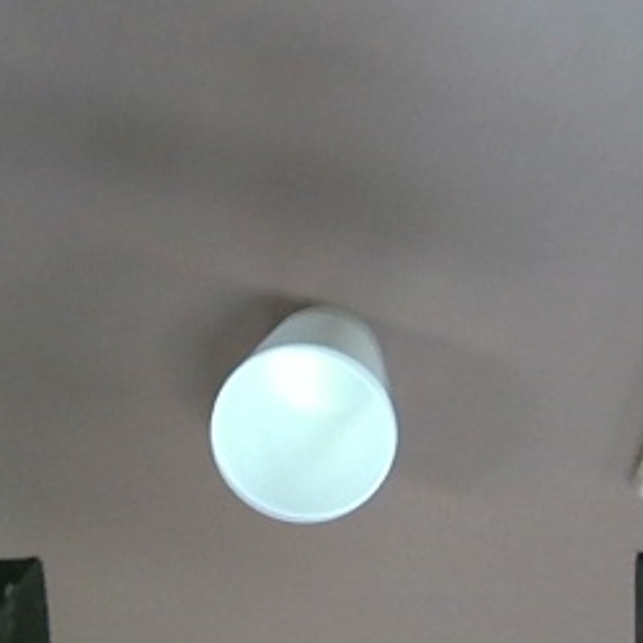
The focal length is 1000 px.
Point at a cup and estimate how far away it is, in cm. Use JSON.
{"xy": [311, 460], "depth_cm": 41.9}
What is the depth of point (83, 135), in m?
0.46
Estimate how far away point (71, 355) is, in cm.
48.4
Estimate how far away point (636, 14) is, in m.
0.44
